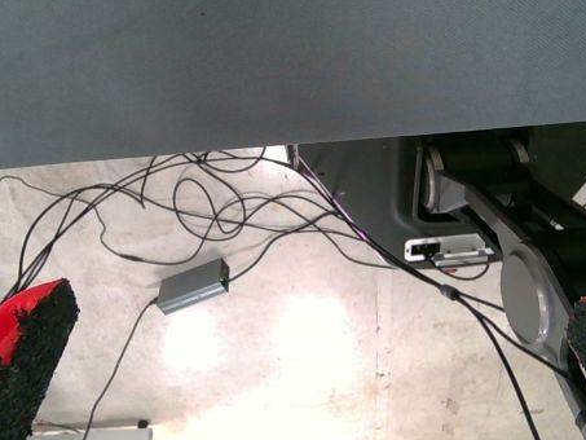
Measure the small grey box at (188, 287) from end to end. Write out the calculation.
Physical span ≈ 24.0 cm
Endpoints: (155, 300), (227, 272)
Apparent span = sqrt((227 - 155)^2 + (300 - 272)^2) = 77 px
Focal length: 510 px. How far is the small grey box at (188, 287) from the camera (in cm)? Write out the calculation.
Depth = focal length * physical span / apparent span = 510 * 24.0 / 77 = 159.0 cm
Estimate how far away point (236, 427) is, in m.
2.063
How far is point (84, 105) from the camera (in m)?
0.219
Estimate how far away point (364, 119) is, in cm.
22.6
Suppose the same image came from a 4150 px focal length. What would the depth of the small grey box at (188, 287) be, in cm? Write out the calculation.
Depth = focal length * physical span / apparent span = 4150 * 24.0 / 77 = 1293.5 cm
